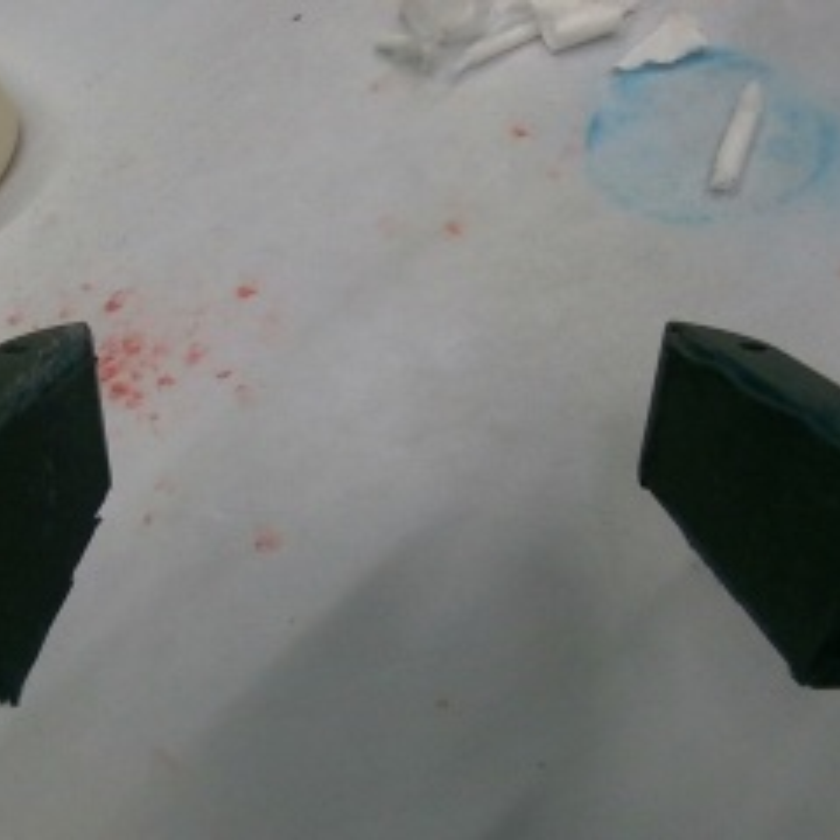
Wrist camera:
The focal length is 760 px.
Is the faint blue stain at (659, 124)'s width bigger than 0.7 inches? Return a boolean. True
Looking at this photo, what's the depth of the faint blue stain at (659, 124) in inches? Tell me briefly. The faint blue stain at (659, 124) sits about 6 inches away.
